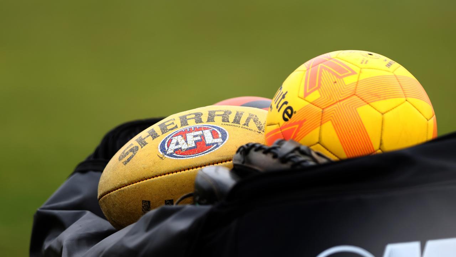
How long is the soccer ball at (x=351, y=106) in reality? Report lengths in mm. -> ~204 millimeters.
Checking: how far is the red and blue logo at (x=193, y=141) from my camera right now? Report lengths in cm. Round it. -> ~100 centimeters.
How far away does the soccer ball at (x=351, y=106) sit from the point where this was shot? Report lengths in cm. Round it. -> ~87 centimeters.
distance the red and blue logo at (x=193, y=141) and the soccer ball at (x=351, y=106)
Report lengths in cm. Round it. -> ~24 centimeters.
